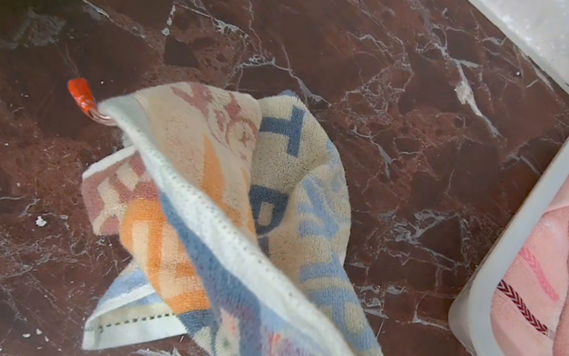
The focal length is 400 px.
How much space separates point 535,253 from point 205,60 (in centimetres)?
29.3

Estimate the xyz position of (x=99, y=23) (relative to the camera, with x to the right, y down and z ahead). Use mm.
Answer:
(-135, -110, 349)

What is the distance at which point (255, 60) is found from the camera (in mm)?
361

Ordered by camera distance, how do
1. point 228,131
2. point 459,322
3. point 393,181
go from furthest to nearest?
1. point 393,181
2. point 459,322
3. point 228,131

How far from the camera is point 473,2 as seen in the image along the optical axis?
1.399 ft

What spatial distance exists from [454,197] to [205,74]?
0.777ft

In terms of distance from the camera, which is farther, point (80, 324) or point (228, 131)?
point (80, 324)

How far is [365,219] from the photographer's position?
1.094 ft

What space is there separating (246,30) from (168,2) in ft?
0.210

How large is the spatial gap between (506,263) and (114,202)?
0.781 ft

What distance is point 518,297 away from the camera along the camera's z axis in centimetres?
25.9

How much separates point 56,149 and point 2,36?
8.8 centimetres

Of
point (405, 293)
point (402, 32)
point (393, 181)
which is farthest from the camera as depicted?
point (402, 32)

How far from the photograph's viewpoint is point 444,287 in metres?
0.327

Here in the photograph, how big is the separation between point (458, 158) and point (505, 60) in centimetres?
13.6

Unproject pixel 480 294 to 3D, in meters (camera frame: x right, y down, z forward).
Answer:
(0.115, 0.064, 0.219)

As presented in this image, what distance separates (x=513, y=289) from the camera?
0.259m

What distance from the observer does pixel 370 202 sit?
13.32 inches

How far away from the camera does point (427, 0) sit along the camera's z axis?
41.4 centimetres

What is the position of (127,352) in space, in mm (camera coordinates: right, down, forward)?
(-96, 105, 284)

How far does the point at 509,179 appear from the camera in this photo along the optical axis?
367 mm

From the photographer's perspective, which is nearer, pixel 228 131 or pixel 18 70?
pixel 228 131
